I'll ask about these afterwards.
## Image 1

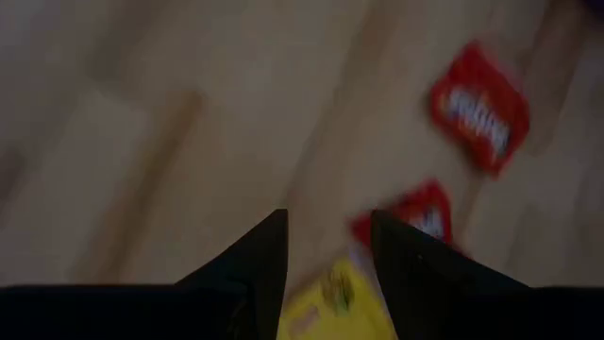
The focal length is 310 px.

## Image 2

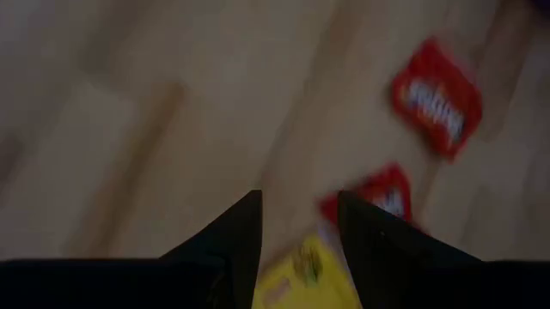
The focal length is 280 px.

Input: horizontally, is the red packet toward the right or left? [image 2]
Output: right
